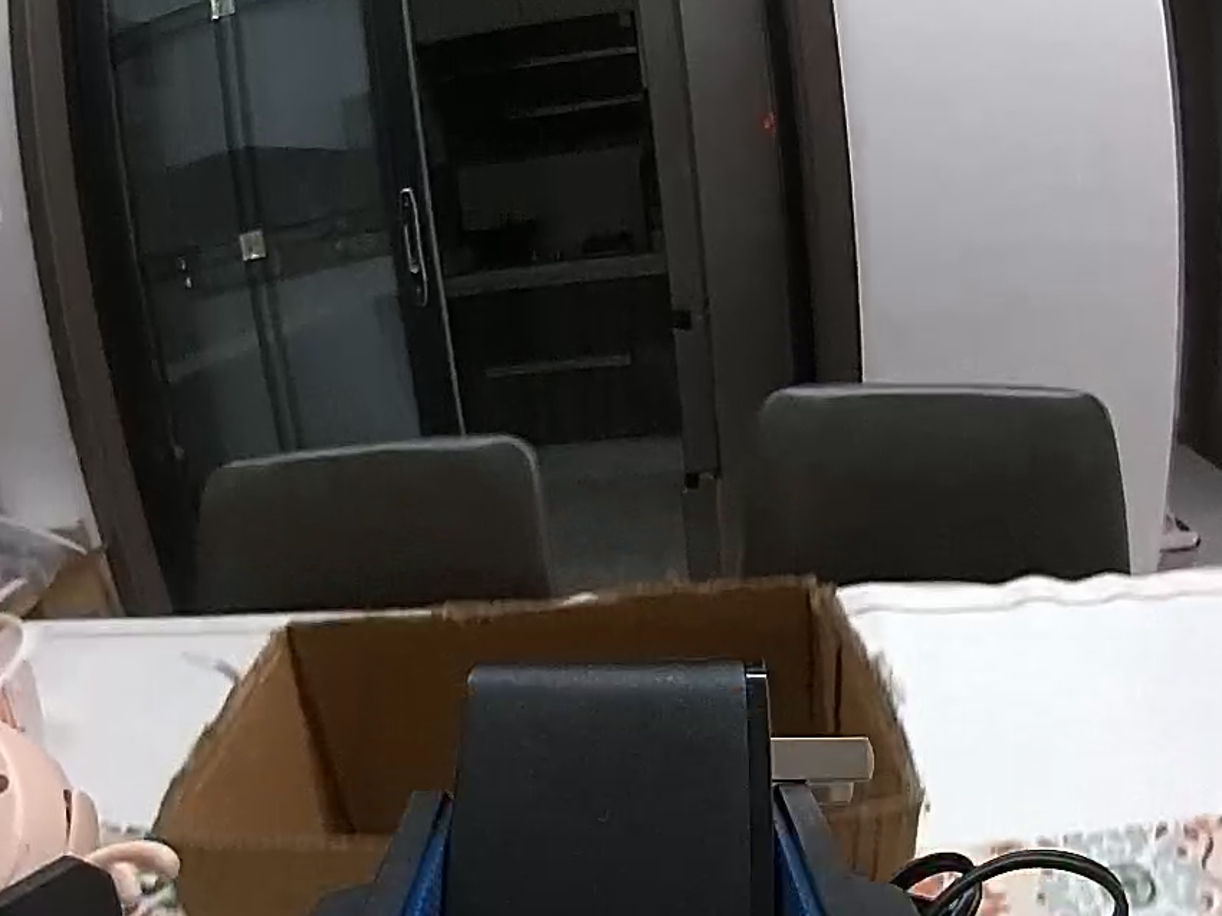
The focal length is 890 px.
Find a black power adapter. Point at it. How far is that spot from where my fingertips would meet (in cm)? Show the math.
Where the fingertips would meet: pixel (612, 828), depth: about 12.9 cm
Black power adapter: pixel (607, 860), depth: about 10.1 cm
Forward = object depth - fingertip depth = 10.1 - 12.9 = -2.8 cm
Right of the fingertips: about -0.1 cm
Down from the fingertips: about -0.4 cm
Distance = sqrt(forward^2 + right^2 + down^2) = sqrt((-2.8)^2 + (-0.1)^2 + (-0.4)^2) = 2.8 cm
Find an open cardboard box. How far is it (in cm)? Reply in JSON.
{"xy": [365, 732], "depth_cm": 38.3}
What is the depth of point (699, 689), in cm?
11.1
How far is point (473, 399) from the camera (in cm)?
345.8
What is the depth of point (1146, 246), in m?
1.222
